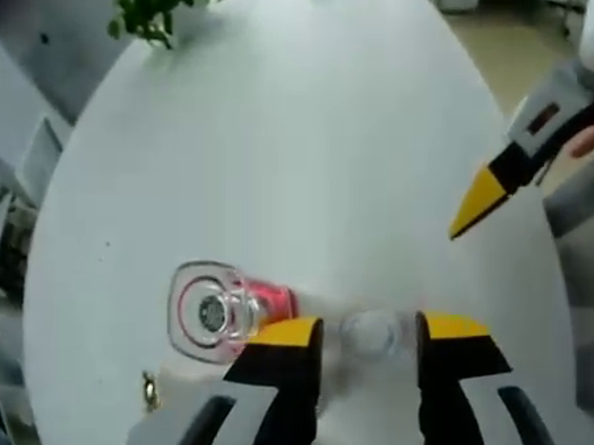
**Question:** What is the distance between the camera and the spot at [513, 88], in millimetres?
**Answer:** 1028 millimetres.

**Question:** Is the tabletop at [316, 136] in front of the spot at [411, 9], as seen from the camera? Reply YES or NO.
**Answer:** YES.

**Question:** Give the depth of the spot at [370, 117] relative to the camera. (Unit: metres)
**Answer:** 0.31 metres.

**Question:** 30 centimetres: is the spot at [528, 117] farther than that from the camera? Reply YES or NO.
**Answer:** NO.

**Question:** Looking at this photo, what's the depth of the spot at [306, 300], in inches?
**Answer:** 10 inches.

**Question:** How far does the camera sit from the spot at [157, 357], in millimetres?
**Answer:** 290 millimetres.

